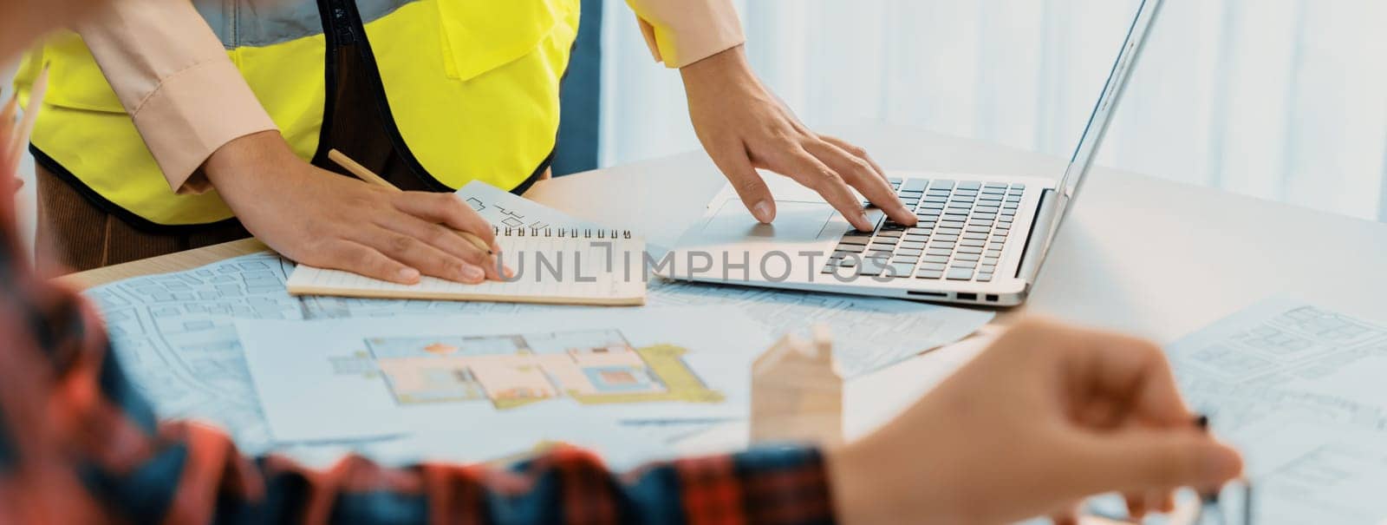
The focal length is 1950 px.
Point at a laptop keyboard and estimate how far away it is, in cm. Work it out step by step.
Position in the image: (938, 233)
Edge pixels: (824, 267), (1019, 205)
Size in the image = sqrt((1019 - 824)**2 + (267 - 205)**2) = 205 px
Real size ~ 13.8 cm
Depth = focal length * real size / size in the image = 1950 * 13.8 / 205 = 131.3 cm
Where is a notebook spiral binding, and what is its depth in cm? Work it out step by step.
Position in the image: (563, 232)
Edge pixels: (491, 226), (630, 233)
Size in the image = sqrt((630 - 491)**2 + (233 - 226)**2) = 139 px
Real size ~ 9.5 cm
Depth = focal length * real size / size in the image = 1950 * 9.5 / 139 = 133.3 cm
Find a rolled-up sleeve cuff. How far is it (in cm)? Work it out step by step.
Position in the image: (198, 120)
Edge pixels: (154, 159), (242, 78)
Size in the image = sqrt((242 - 154)**2 + (159 - 78)**2) = 120 px
Real size ~ 8.0 cm
Depth = focal length * real size / size in the image = 1950 * 8.0 / 120 = 130.0 cm
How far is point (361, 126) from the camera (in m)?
1.435
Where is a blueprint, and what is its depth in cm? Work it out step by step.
Position in the image: (254, 288)
Edge pixels: (115, 330), (989, 316)
Size in the image = sqrt((989 - 115)**2 + (330 - 316)**2) = 874 px
Real size ~ 53.5 cm
Depth = focal length * real size / size in the image = 1950 * 53.5 / 874 = 119.4 cm
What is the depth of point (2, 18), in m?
0.726
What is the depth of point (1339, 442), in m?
1.034
